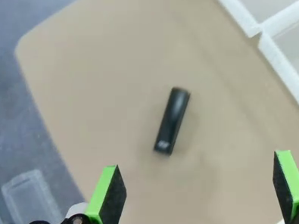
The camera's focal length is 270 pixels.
Query: What would you say the width of the stapler at (172, 121) is?
[A] 33 mm
[B] 97 mm
[C] 47 mm
[D] 67 mm
Result: [A] 33 mm
Query: The length of the stapler at (172, 121) is what?
[A] 54 mm
[B] 230 mm
[C] 111 mm
Result: [C] 111 mm
